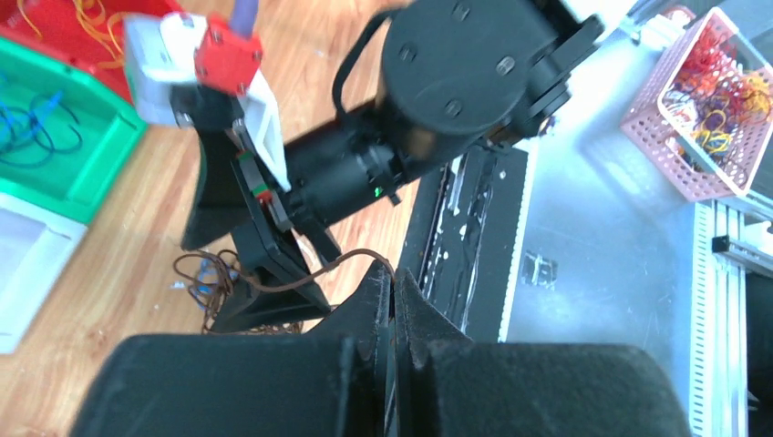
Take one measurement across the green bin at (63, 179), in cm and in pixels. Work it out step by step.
Real span ≈ 12.2 cm
Opposite edges: (24, 200), (79, 70)
Span in the image = sqrt((79 - 24)^2 + (200 - 70)^2) = 141 px
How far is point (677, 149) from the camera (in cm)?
62.3
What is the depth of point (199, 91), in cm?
14.8
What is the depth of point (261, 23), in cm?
49.7
